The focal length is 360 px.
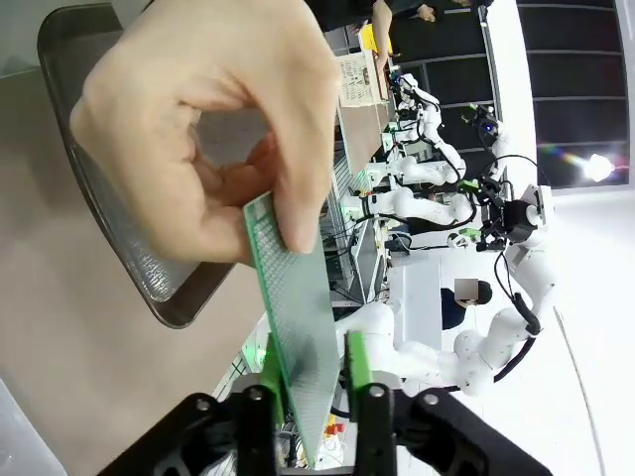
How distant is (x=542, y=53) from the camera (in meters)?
4.269

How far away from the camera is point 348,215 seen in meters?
2.009

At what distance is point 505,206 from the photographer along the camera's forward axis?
0.634 m

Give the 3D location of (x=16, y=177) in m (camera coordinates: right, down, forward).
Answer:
(-0.340, -0.073, 0.295)

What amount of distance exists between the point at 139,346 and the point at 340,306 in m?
1.865

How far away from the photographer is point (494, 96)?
197.68 inches

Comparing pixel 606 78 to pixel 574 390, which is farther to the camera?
pixel 606 78

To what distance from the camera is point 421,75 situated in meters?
5.374

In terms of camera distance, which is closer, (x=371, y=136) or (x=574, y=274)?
(x=371, y=136)

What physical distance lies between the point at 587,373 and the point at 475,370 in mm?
2840

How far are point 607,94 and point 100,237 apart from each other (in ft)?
21.755

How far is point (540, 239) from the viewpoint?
2.141 ft

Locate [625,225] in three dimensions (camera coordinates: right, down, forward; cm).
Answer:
(455.0, -24.4, 388.7)

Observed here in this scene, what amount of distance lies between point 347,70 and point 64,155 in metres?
1.490

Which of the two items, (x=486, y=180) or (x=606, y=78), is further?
(x=606, y=78)

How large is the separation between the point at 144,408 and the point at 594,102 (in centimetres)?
656.4

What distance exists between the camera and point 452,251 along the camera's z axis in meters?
4.780

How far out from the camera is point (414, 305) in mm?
2373

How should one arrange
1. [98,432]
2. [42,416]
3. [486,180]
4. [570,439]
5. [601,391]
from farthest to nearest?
[601,391], [570,439], [486,180], [98,432], [42,416]

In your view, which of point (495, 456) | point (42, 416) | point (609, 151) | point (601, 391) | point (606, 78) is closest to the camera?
point (495, 456)

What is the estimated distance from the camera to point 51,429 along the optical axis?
0.972 feet

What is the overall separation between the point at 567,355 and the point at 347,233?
105.20 inches

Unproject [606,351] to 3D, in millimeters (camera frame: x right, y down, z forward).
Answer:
(2889, 1096, 2624)
